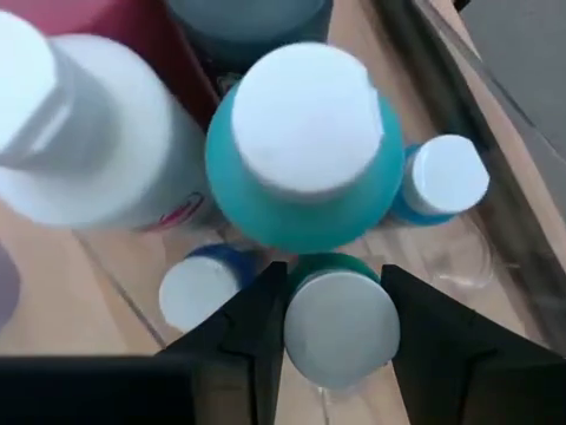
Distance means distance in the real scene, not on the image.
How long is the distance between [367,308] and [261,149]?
43 mm

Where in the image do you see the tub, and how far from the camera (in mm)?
[534,241], 224 mm

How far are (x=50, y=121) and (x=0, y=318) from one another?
0.208m

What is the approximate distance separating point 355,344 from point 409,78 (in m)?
0.200

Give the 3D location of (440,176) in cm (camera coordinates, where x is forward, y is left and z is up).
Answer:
(12.8, -5.4, 1.2)

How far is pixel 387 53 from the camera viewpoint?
23.7 centimetres

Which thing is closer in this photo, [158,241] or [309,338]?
[309,338]

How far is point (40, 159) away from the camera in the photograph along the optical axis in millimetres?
74

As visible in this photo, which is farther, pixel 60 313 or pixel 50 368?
pixel 60 313

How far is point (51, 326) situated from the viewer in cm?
23.0

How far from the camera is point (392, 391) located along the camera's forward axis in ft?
0.727

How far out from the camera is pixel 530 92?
1.100m

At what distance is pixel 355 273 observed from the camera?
8.4 cm

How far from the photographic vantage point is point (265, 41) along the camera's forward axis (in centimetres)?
9.9

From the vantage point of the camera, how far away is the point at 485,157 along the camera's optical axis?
22.4 centimetres

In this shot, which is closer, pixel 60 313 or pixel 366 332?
pixel 366 332

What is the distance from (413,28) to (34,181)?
230 millimetres

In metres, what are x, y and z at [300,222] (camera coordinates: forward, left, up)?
(0.080, -0.004, -0.002)

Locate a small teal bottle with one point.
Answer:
(327, 266)
